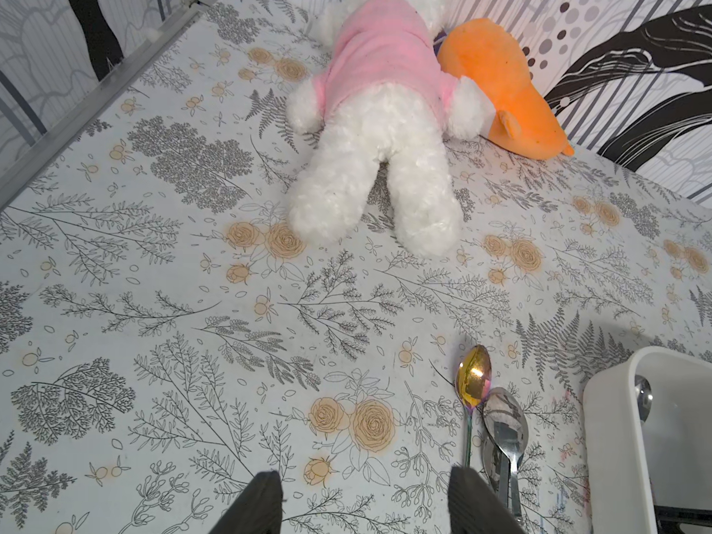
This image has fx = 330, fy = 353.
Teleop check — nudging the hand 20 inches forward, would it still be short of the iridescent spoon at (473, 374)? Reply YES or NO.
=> NO
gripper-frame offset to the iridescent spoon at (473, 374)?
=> right: 10.1 centimeters, then down: 10.4 centimeters, then forward: 17.1 centimeters
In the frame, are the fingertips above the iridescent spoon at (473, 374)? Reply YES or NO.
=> NO
